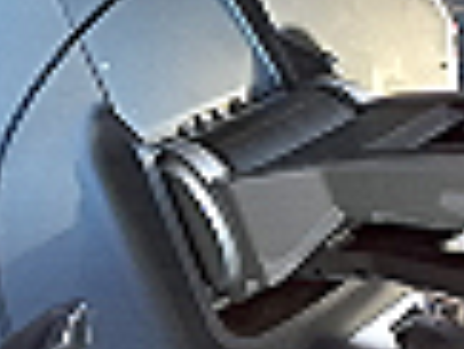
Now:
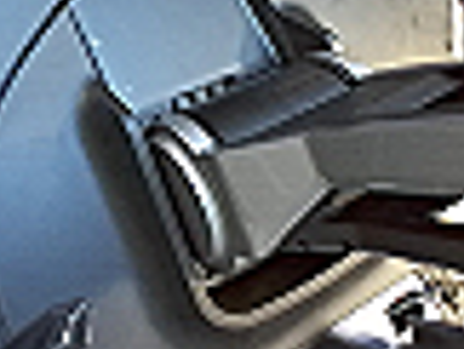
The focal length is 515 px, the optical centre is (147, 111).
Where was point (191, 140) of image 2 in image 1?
[204, 167]
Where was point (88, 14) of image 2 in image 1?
[98, 44]
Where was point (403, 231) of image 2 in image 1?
[419, 263]
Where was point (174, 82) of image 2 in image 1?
[181, 106]
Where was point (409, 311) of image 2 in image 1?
[410, 330]
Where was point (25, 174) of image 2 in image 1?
[38, 201]
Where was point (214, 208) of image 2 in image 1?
[226, 232]
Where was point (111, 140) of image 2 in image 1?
[122, 164]
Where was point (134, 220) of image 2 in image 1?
[145, 245]
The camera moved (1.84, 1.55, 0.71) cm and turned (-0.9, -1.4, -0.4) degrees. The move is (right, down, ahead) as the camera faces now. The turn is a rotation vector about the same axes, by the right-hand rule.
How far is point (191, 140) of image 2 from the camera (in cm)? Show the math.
In image 1: (204, 167)
Lens distortion: small
With the camera's turn undone = (204, 167) rotated by (0.9, 1.4, 0.4) degrees = (216, 159)
Shift in x = 216 - 191 = 25 px
Pixels from centre = 216 - 147 = 69 px
Depth = (focal length × move right - pixels from centre × move ahead) / shift = (515 × 1.84 - 69 × 0.71) / 25 = (947.6 - 48.99) / 25 = 898.61 / 25 = 35.9 cm
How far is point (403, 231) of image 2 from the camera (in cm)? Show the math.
In image 1: (419, 263)
Lens distortion: small
With the camera's turn undone = (419, 263) rotated by (0.9, 1.4, 0.4) degrees = (433, 258)
Shift in x = 433 - 403 = 30 px
Pixels from centre = 433 - 147 = 286 px
Depth = (focal length × move right - pixels from centre × move ahead) / shift = (515 × 1.84 - 286 × 0.71) / 30 = (947.6 - 203.06) / 30 = 744.54 / 30 = 24.8 cm
